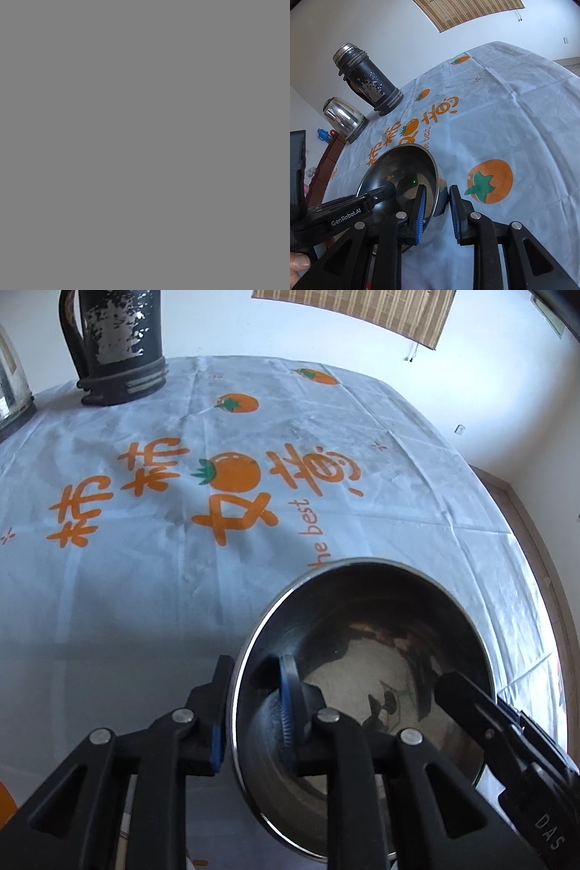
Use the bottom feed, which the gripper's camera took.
[request] How much distance separates the camera from the spot at pixel (405, 496)?
A. 9.9 inches
B. 18.4 inches
C. 5.4 inches
D. 34.1 inches
[reply] A. 9.9 inches
[request] Depth reading at the round metal bowl at (361, 692)?
A. 3.8 inches
B. 7.6 inches
C. 5.4 inches
[reply] C. 5.4 inches
[request] Of the spot at pixel (52, 761) and the spot at pixel (435, 539), which one is farther from the camera?
A. the spot at pixel (52, 761)
B. the spot at pixel (435, 539)
[reply] B. the spot at pixel (435, 539)
[request] distance camera the spot at pixel (210, 742)
A. 2.6 inches
B. 0.8 inches
C. 1.4 inches
[reply] A. 2.6 inches
[request] Distance of the spot at pixel (293, 639) from the lens?
A. 4.9 inches
B. 1.5 inches
C. 2.3 inches
D. 3.3 inches
[reply] A. 4.9 inches
[request] Does the camera see the spot at pixel (75, 563) at a greater distance than the spot at pixel (360, 371)?
A. Yes
B. No
[reply] B. No
[request] Could you work out the distance between the round metal bowl at (361, 692) and the spot at pixel (75, 563)?
A. 7.9 inches
B. 4.8 inches
[reply] A. 7.9 inches
